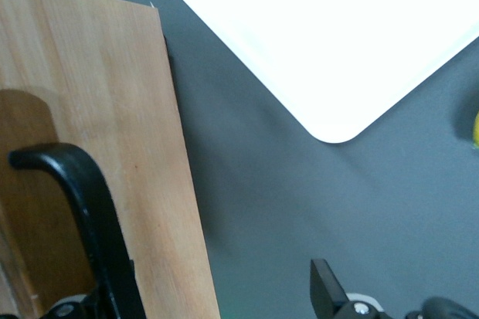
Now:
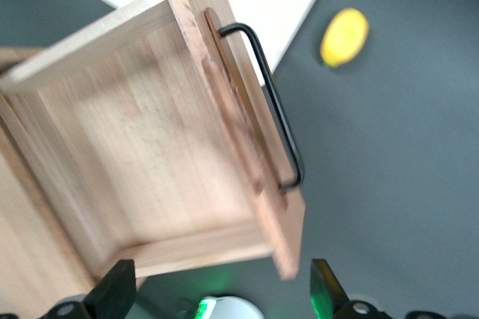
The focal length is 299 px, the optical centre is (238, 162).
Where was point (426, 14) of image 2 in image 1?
out of view
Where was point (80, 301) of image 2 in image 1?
on the gripper
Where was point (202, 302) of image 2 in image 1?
out of view
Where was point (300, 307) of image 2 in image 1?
out of view
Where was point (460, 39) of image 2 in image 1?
out of view
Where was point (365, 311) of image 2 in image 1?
on the gripper
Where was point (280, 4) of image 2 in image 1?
[434, 11]
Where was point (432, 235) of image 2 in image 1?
out of view
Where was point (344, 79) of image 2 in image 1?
out of view
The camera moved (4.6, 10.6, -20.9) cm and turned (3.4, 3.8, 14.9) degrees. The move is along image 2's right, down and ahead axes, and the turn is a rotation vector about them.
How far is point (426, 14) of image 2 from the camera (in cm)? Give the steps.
Match in image 1: out of view, so can't triangulate
Estimated depth: about 43.7 cm
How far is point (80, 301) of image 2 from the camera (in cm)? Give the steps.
Match in image 1: it moves with the camera, so can't triangulate
Estimated depth: about 10.6 cm
